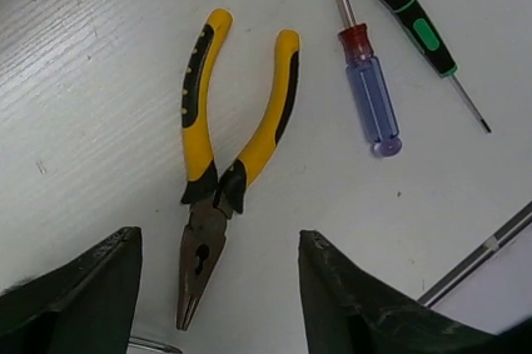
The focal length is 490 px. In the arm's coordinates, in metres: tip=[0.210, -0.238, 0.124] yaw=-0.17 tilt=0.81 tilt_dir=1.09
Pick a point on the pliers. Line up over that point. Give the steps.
Pliers: at (213, 199)
Spot straight below the gripper: (162, 190)
Gap right in the image ≈ 0.024 m
Gap up in the image ≈ -0.004 m
Image right, in the arm's axes = (cos(yaw), sin(yaw)) = (cos(-0.17), sin(-0.17)) = (0.986, -0.169)
Image up, in the arm's axes = (-sin(yaw), cos(yaw)) = (0.169, 0.986)
Move = gap right × image right + gap up × image up = 0.024 × (0.986, -0.169) + (-0.004) × (0.169, 0.986) = (0.023, -0.008) m
Goal = tip + move = (0.210, -0.238) + (0.023, -0.008) = (0.233, -0.246) m
Distance to move = √(0.023² + (-0.008)²) = 0.024 m
Lined up to begin with (within 0.02 m)? 0.024 ≥ 0.02, so no
